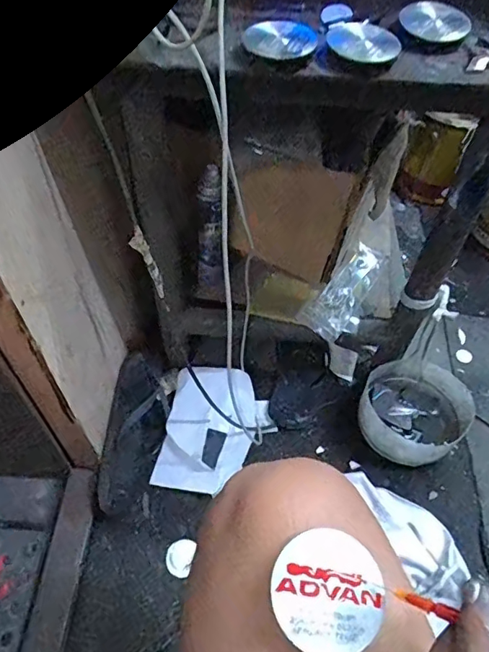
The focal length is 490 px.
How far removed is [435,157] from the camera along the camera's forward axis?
3.277ft

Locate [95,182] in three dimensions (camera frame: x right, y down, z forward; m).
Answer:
(-0.191, -0.185, 0.634)

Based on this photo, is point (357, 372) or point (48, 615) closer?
point (48, 615)

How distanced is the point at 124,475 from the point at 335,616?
50.7cm

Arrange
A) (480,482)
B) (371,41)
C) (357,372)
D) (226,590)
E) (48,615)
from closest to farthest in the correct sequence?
(226,590)
(371,41)
(48,615)
(480,482)
(357,372)

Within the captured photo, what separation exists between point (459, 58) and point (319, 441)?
0.557 m

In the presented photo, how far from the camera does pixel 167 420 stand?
2.556 feet

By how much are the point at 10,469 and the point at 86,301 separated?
325mm

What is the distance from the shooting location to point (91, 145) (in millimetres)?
617

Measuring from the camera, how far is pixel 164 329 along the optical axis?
765mm

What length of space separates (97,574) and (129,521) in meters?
0.074

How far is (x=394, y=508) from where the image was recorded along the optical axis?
689 millimetres

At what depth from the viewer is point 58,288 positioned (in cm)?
50.5

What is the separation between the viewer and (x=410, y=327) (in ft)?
2.434

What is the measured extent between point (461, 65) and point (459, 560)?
0.594 meters

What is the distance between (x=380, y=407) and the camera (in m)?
0.780

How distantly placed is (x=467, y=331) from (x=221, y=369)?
467mm

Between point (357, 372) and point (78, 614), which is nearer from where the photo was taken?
point (78, 614)

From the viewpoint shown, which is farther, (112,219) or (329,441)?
(329,441)

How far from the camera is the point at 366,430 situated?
745mm

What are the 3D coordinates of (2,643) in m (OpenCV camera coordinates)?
(-0.298, 0.391, 0.609)

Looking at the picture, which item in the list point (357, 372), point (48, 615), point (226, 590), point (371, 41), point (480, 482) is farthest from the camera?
point (357, 372)

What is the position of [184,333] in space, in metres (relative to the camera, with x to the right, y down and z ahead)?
(-0.093, 0.012, 0.766)
